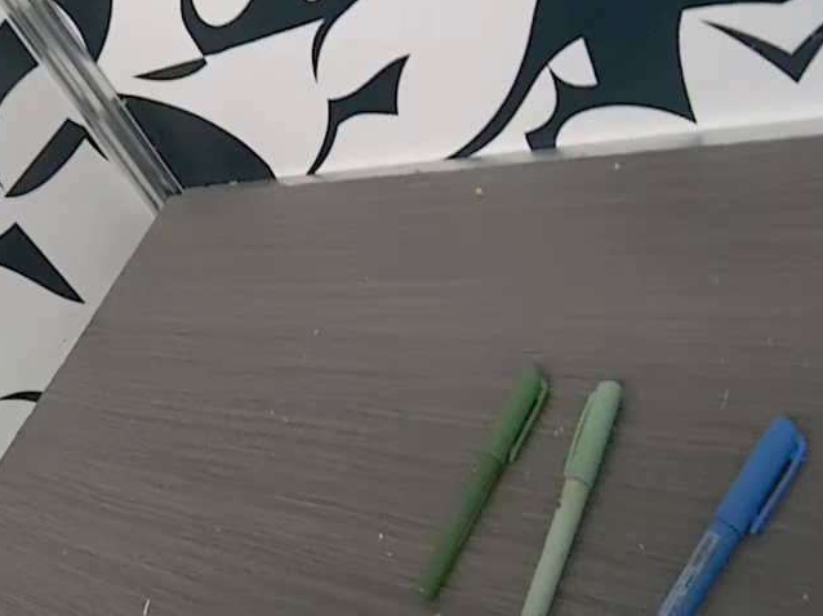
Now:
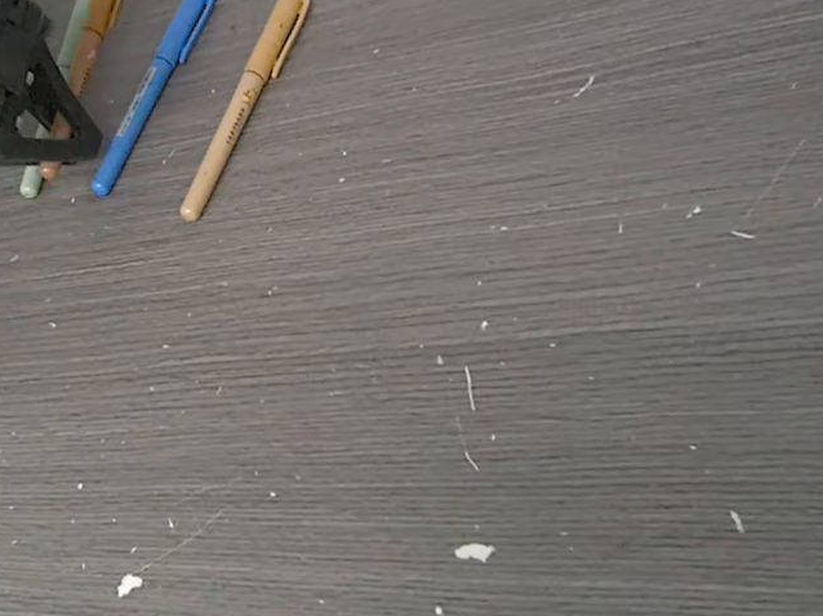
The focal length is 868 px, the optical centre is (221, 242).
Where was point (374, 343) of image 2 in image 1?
out of view
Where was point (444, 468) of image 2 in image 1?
out of view
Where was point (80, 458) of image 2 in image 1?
out of view
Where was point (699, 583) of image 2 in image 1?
out of view
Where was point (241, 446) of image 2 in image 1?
out of view
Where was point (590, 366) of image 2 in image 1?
out of view
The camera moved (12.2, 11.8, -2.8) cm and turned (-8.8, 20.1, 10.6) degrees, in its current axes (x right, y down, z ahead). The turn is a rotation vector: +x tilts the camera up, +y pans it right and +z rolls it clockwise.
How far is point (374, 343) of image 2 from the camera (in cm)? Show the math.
Match in image 1: out of view, so can't triangulate
Depth by eye: about 35.6 cm
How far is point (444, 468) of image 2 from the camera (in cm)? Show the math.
Match in image 1: out of view, so can't triangulate
Depth by eye: about 31.9 cm
